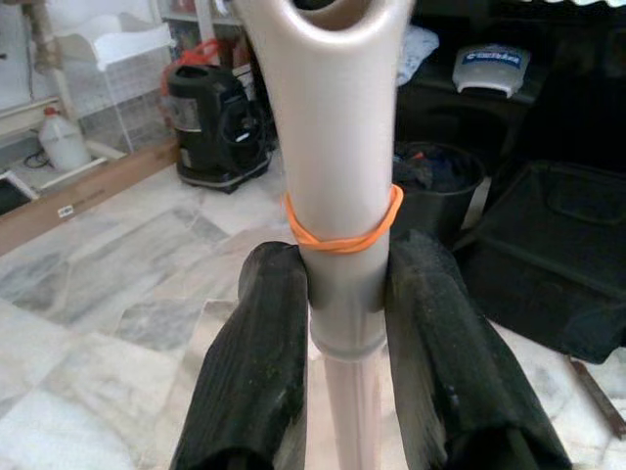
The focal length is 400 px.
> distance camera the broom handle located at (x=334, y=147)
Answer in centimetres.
6.7 cm.
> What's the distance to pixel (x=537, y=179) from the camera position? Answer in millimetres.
1075 mm.
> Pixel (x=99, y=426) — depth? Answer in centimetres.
82.9 cm.
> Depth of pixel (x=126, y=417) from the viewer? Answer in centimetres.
84.1 cm.
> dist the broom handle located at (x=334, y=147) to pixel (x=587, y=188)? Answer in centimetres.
119.6 cm.
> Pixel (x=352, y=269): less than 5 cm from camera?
No.
